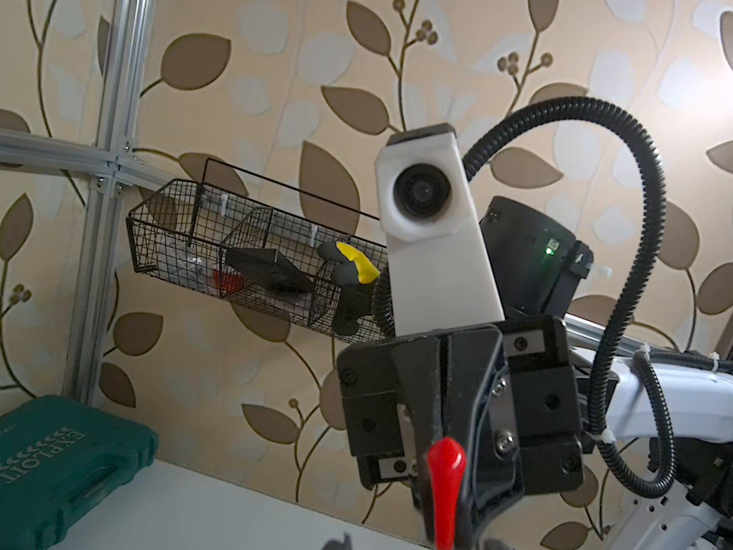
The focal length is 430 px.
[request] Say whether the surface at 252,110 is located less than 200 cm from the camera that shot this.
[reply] yes
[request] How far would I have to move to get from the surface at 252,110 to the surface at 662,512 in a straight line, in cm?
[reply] Roughly 73.1 cm.
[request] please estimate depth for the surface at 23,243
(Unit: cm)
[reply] About 65.0 cm from the camera.
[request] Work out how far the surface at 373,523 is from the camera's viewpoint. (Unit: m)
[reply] I'd estimate 0.767 m.
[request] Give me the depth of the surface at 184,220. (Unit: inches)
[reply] 28.2 in, roughly.
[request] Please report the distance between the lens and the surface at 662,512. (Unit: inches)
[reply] About 15.2 in.
